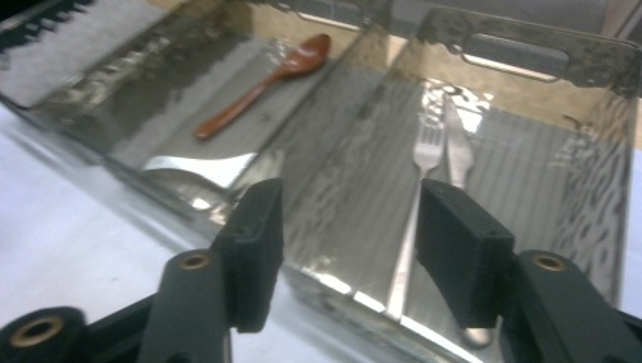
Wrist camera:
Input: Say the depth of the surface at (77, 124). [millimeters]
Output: Around 283 millimeters.
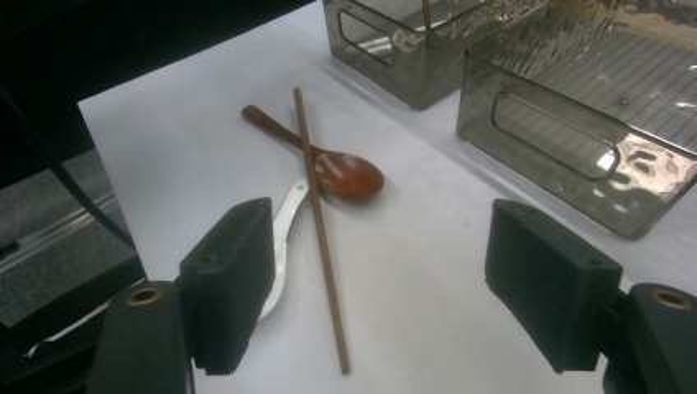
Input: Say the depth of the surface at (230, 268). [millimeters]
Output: Around 70 millimeters.
